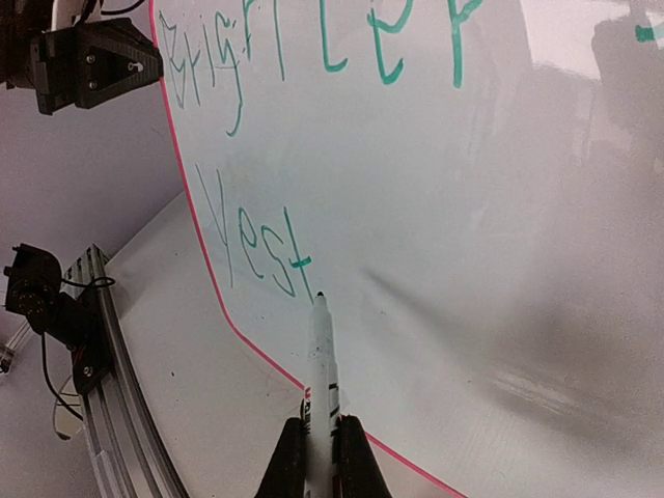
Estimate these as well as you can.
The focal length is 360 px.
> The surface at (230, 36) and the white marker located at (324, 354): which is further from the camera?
For the surface at (230, 36) versus the white marker located at (324, 354), the deeper object is the surface at (230, 36).
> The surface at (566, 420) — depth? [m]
The z-distance from the camera to the surface at (566, 420) is 0.097 m.
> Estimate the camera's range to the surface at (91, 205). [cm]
From where the picture was taken, the surface at (91, 205) is about 52.3 cm away.
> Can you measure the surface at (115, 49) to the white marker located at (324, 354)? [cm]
From the surface at (115, 49) to the white marker located at (324, 354) it is 24.3 cm.
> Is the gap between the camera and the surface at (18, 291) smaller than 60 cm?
Yes
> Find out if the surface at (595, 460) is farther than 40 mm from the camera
Yes
